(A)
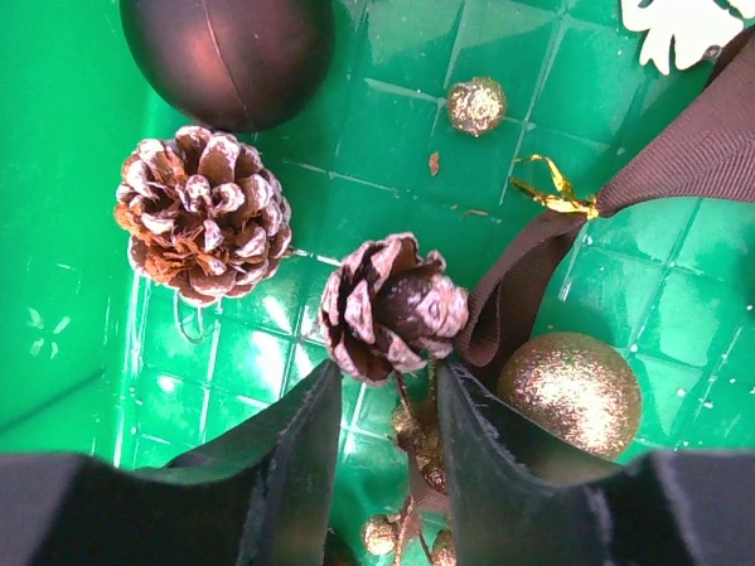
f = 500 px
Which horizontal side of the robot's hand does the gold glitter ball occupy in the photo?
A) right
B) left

A)

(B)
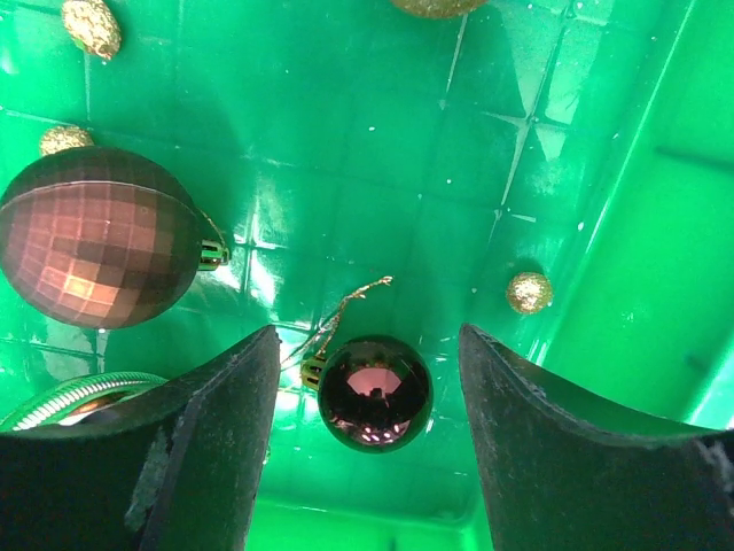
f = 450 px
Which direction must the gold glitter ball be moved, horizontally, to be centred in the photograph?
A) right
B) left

B)

